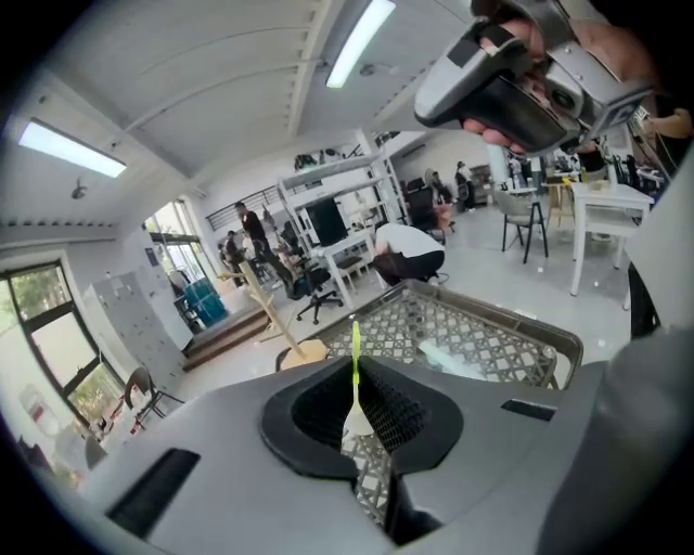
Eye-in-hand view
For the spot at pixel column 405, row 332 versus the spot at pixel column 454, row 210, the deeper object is the spot at pixel column 454, row 210.
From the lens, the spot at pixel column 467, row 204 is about 4.13 meters away.
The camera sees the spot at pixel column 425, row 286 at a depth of 0.60 meters.
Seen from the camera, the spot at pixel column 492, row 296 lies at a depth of 1.20 meters.
